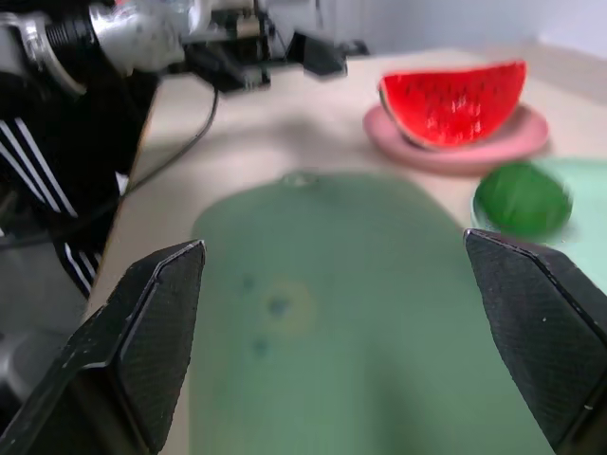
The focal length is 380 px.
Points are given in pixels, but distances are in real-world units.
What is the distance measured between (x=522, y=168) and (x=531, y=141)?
135 millimetres

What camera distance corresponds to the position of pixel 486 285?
0.296 feet

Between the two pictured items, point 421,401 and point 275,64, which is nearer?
point 421,401

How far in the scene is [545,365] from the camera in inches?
2.70

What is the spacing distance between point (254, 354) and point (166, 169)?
26.9cm

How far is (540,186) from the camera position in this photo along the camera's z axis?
0.28 metres

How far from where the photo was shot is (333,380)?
199mm

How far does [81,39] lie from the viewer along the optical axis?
1.005ft

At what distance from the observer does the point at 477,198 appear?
0.30 metres

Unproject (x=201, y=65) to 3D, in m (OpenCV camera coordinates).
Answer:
(-0.084, -0.140, 0.322)

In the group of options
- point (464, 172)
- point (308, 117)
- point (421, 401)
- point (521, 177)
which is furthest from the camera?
point (308, 117)

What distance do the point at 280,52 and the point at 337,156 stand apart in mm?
124

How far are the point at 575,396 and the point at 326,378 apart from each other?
0.496ft

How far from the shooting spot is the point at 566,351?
0.06m

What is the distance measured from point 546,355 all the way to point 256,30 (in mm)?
317

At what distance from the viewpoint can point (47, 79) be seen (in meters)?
0.32

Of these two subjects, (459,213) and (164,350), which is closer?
(164,350)

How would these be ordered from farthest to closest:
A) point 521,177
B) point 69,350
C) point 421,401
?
point 521,177, point 421,401, point 69,350

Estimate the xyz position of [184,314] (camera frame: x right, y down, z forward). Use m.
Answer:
(-0.025, 0.019, 0.081)

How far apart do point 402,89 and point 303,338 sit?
28.9cm

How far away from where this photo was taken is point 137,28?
0.994ft

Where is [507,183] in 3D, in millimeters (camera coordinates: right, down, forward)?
(167, -34, 294)

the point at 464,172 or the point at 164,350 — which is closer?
the point at 164,350
